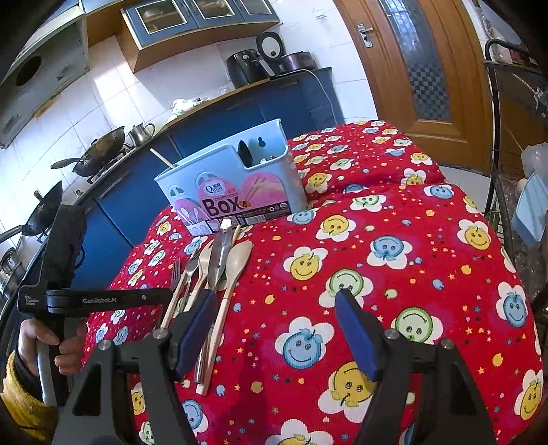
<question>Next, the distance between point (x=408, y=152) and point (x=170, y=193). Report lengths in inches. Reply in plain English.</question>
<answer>About 14.1 inches apart.</answer>
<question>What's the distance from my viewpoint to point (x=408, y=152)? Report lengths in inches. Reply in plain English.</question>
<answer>Estimated at 9.9 inches.</answer>
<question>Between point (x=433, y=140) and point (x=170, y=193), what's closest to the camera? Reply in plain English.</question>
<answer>Point (x=170, y=193) is the nearer one.</answer>
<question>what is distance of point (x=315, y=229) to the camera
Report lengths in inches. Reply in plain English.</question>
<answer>I'd estimate 8.3 inches.</answer>
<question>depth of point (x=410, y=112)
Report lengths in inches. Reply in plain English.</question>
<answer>Close to 38.7 inches.</answer>
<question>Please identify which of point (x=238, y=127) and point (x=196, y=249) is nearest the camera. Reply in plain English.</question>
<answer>Going with point (x=196, y=249).</answer>
